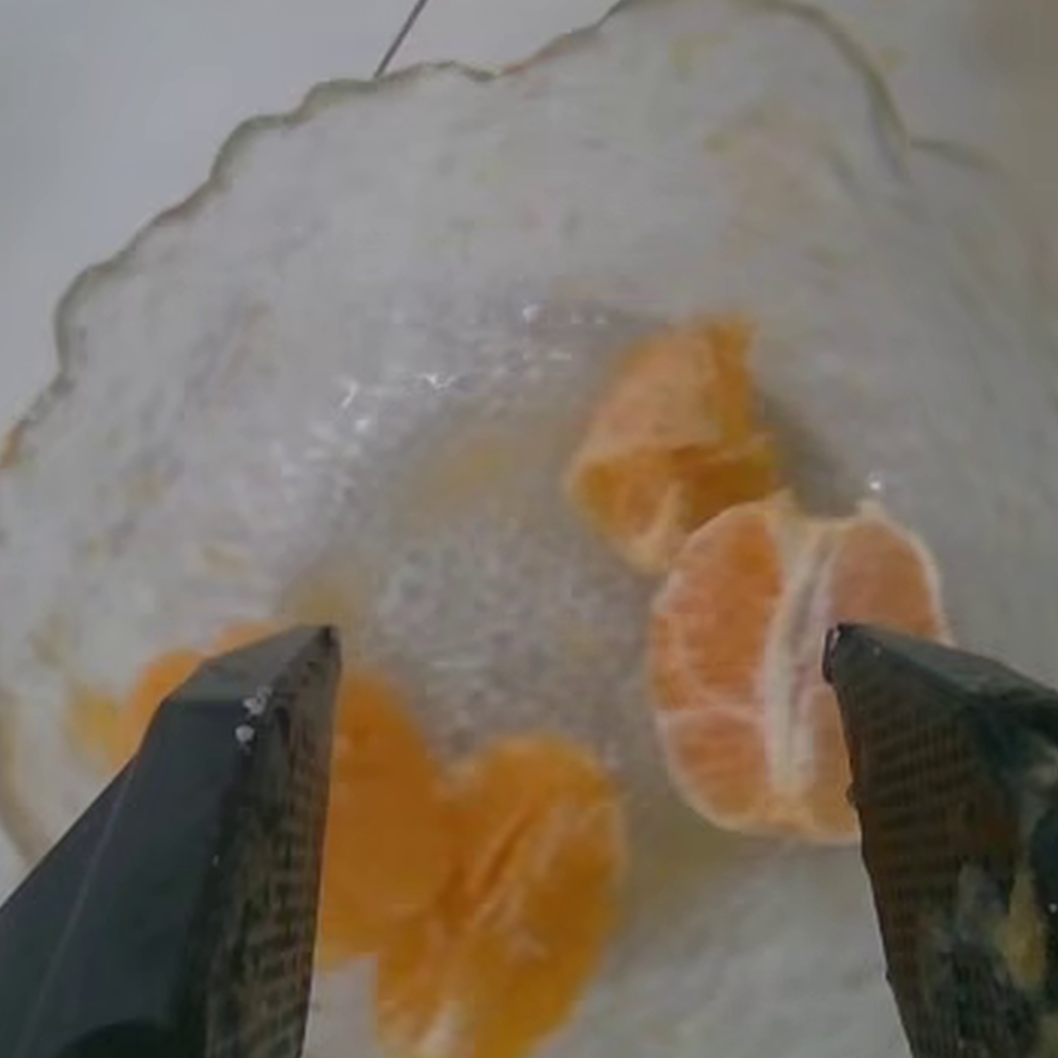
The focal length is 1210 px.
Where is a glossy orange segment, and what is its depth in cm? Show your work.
Location: (491, 971)
Edge pixels: (445, 900), (600, 959)
Apparent size = sqrt((600 - 445)^2 + (959 - 900)^2) = 166 px
Real size ≈ 2.7 cm
Depth = focal length * real size / apparent size = 1210 * 2.7 / 166 = 19.7 cm
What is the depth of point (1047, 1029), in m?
0.067
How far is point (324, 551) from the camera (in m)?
0.234
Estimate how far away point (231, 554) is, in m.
0.236
